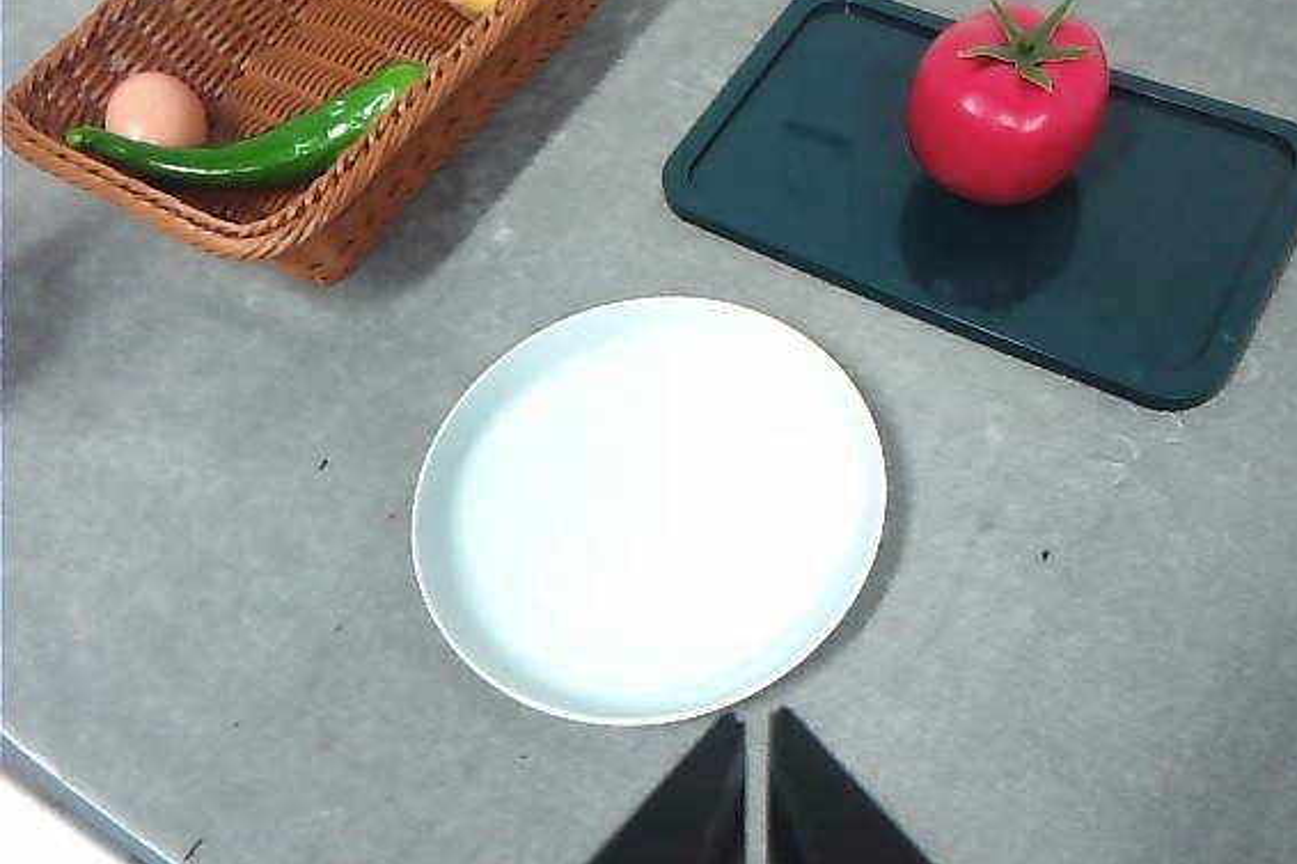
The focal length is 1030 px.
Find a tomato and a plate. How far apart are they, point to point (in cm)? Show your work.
Tomato: pixel (1009, 101), depth ≈ 41.3 cm
Plate: pixel (651, 509), depth ≈ 41.3 cm
Offset across the image ≈ 21.6 cm
Depth offset = 41.3 - 41.3 = 0.0 cm
Total distance = √(offset across the image² + depth offset²) = √(21.6² + 0.0²) = 21.6 cm
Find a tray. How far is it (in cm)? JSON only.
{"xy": [1169, 223], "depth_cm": 45.2}
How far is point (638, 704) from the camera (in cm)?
37.0
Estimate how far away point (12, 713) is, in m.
0.404
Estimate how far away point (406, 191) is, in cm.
49.3
